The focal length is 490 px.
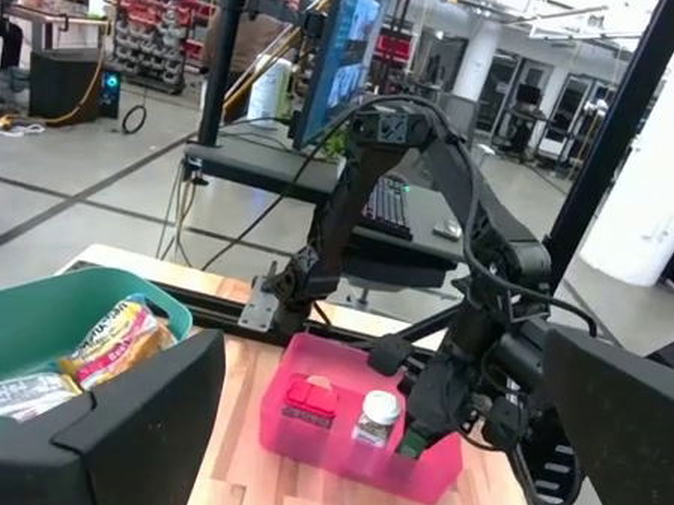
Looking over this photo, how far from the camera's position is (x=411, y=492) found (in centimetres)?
58.3

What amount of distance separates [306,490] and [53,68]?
4.488m

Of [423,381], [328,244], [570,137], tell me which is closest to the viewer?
[423,381]

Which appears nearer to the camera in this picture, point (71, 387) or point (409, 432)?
point (409, 432)

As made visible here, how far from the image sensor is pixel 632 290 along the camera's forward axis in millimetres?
4227

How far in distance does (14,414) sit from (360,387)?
44.3 centimetres

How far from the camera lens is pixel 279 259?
297.6 centimetres

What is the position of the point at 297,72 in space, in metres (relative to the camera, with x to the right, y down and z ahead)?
(-0.122, -0.547, 1.496)

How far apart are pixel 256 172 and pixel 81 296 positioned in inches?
24.69

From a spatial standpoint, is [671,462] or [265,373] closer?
[671,462]

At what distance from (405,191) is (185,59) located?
190.61 inches

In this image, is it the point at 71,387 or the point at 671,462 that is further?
the point at 71,387

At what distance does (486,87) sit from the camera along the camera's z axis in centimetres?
500.6

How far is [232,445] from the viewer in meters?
0.594

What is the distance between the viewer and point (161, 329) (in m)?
0.607

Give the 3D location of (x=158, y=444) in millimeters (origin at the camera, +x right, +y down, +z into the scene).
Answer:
(-28, 30, 76)

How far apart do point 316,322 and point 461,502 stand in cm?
36.7

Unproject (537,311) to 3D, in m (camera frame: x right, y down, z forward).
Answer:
(0.199, 0.059, 0.480)

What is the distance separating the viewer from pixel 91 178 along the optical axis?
3.448m

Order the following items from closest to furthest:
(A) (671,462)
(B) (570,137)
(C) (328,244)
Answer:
(A) (671,462), (C) (328,244), (B) (570,137)

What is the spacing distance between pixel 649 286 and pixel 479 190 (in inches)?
190.93

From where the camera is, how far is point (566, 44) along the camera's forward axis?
469.1 centimetres

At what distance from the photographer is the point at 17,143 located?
12.097 ft
